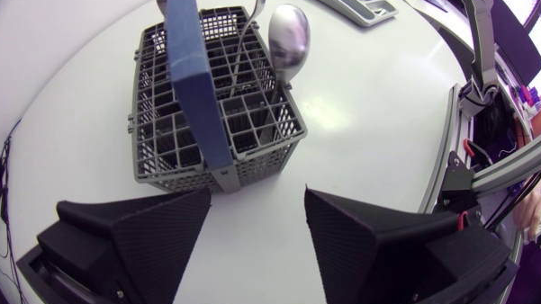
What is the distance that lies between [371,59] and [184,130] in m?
0.419

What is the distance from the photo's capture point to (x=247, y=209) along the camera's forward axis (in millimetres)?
255

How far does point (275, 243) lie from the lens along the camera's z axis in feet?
0.792

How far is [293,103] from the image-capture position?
178mm

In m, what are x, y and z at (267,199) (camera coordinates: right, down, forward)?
(-0.003, 0.062, 0.262)

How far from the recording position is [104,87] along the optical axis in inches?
11.95

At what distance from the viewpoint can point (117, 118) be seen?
0.282 m

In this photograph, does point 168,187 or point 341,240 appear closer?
point 341,240

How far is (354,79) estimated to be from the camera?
1.161 ft

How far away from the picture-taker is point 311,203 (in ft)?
0.315

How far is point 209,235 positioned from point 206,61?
0.225 metres

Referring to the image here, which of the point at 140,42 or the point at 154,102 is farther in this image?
the point at 140,42

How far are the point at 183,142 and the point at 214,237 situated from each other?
0.452 feet

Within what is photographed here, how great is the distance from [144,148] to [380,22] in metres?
0.672

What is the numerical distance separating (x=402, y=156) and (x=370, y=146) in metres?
0.071

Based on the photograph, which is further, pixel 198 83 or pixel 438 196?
pixel 438 196

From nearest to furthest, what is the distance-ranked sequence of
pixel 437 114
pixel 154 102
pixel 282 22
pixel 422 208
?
1. pixel 282 22
2. pixel 154 102
3. pixel 422 208
4. pixel 437 114

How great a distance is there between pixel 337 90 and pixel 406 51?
12.69 inches

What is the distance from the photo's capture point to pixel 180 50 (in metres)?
0.072

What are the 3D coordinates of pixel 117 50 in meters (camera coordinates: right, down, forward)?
(-0.371, -0.238, 0.344)

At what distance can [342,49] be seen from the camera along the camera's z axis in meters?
0.386

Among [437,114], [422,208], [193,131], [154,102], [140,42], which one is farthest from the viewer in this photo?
[437,114]

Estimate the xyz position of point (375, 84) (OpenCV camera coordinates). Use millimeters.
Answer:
(214, -134, 357)
